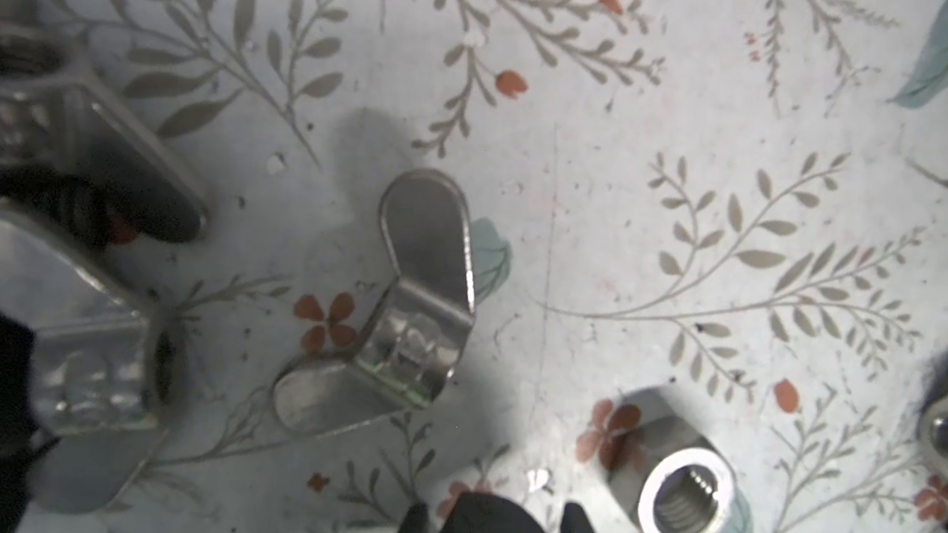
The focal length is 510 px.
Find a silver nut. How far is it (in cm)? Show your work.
Location: (674, 483)
Edge pixels: (631, 518), (715, 450)
Apparent size = √((715 - 631)² + (518 - 450)²) = 108 px
Actual size ≈ 2.3 cm
Depth = focal length · actual size / apparent size = 510 · 2.3 / 108 = 10.9 cm
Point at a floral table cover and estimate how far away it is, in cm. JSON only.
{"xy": [664, 13], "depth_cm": 10.8}
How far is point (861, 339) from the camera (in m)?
0.130
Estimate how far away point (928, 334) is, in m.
0.135
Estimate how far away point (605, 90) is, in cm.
10.7
